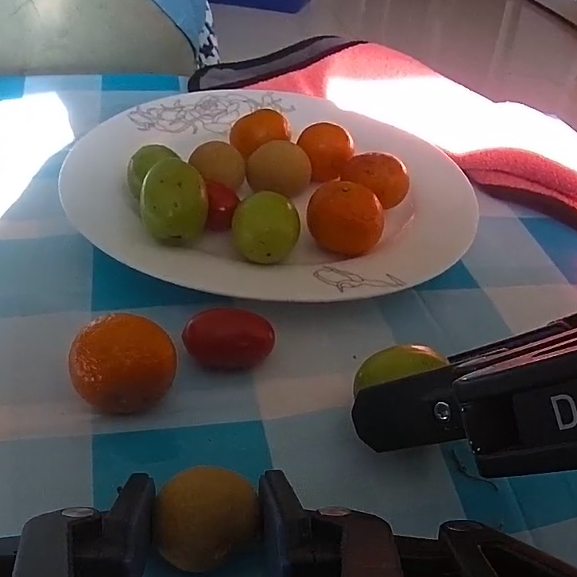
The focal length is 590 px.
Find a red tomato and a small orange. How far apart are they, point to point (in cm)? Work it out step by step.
Red tomato: at (221, 338), depth ≈ 19.8 cm
Small orange: at (120, 356), depth ≈ 17.9 cm
Gap across the image ≈ 3.1 cm
Depth gap = 19.8 − 17.9 = 1.9 cm
Distance = √(gap across the image² + depth gap²) = √(3.1² + 1.9²) = 3.6 cm
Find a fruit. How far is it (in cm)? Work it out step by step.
Position in the image: (208, 507)
Edges: (206, 466), (206, 571)
Apparent size = 571 − 466 = 105 px
Physical size ≈ 2.6 cm
Distance = focal length × physical size / apparent size = 590 × 2.6 / 105 = 14.6 cm
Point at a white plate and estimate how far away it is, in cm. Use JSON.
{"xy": [429, 230], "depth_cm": 25.4}
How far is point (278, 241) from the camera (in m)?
0.23
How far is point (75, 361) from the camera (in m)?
0.18
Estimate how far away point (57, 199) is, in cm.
28.4
